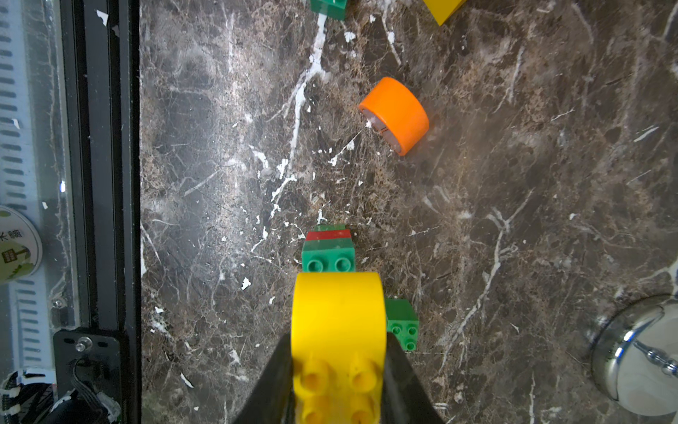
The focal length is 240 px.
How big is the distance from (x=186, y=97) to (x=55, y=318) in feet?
0.880

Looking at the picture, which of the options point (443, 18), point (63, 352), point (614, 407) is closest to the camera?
point (443, 18)

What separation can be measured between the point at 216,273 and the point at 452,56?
0.318 metres

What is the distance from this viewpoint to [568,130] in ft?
0.804

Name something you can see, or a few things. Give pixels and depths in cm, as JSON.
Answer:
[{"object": "yellow dome", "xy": [338, 315], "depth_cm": 8.1}]

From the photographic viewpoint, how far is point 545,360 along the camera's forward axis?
297 mm

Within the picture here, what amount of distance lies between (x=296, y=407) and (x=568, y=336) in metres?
0.374

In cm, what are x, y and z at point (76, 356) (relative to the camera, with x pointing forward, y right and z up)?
(25.7, -28.3, -14.7)

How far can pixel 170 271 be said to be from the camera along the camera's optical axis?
0.260 metres

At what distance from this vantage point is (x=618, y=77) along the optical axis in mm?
236

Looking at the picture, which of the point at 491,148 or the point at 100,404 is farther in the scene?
the point at 100,404

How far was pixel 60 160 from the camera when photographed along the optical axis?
8.98 inches

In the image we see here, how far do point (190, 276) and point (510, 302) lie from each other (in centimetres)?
36.8

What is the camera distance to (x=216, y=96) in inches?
8.97

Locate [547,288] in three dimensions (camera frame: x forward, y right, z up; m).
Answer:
(0.278, 0.245, -0.085)

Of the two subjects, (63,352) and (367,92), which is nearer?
(367,92)

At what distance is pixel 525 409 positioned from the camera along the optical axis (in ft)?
1.019

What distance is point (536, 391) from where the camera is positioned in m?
0.306
